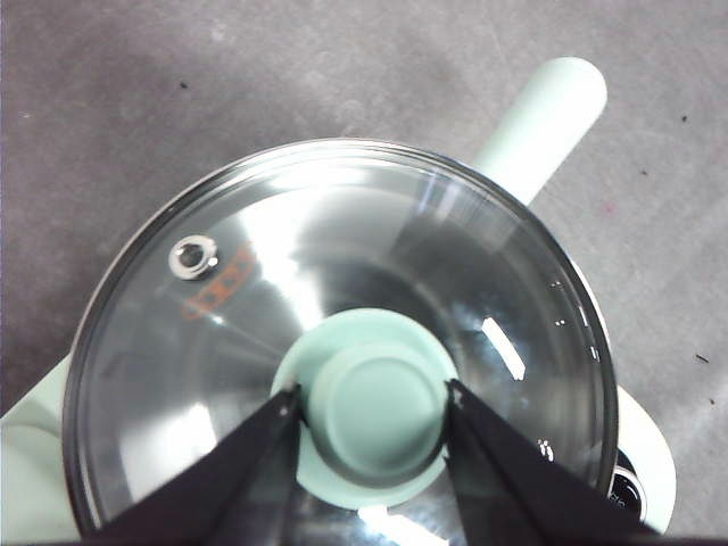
- In the actual world, the point at <709, 445> is how far from the point at <630, 66> (inches)? Tell me briefly.
- Roughly 9.9 in.
- How far away does the point at <464, 381> sit from the point where this was shot (inches)? Answer in a sentence.
- I'd estimate 6.1 in.
- distance camera the point at <259, 148>
I need it in inches. Tell me briefly.
- Around 12.1 in.
- Is the distance from the camera to the point at <256, 371> smaller than the distance from the camera to the point at <709, 445>? (yes/no)
- Yes
- What's the z-distance of the point at <630, 66> from the camera (inches)? Answer in a sentence.
- Its depth is about 13.9 in.
